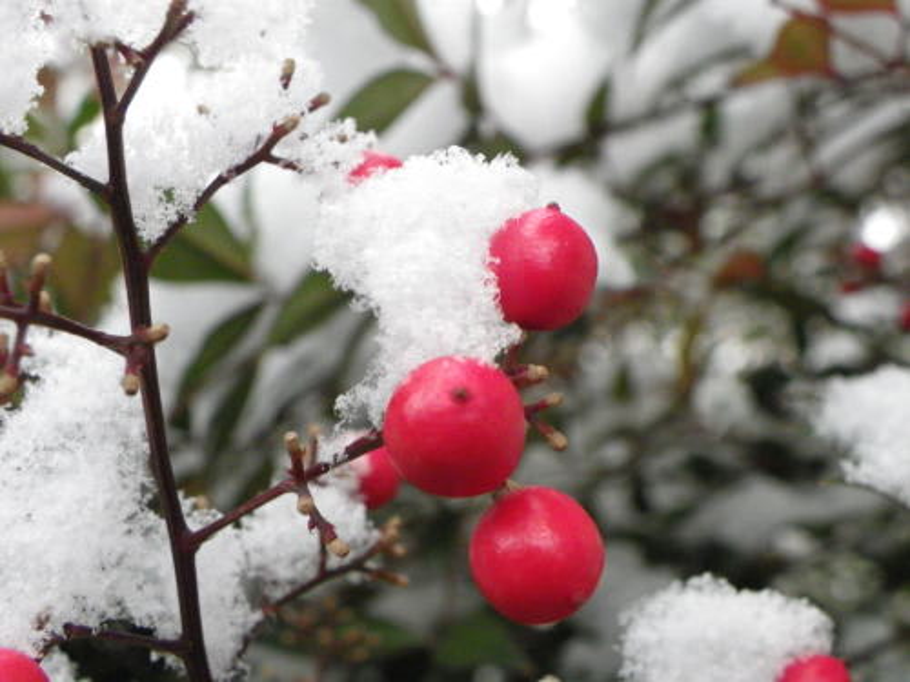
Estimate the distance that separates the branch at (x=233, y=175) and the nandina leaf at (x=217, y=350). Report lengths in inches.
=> 2.3 in
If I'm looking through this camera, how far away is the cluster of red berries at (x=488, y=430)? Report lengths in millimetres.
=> 90 mm
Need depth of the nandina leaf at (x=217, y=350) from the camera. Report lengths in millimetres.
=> 156 mm
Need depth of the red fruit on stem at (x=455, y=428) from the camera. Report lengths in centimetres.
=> 8.9 cm
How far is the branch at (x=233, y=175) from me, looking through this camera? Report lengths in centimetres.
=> 10.1 cm
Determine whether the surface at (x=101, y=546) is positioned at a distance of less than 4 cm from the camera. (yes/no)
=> no
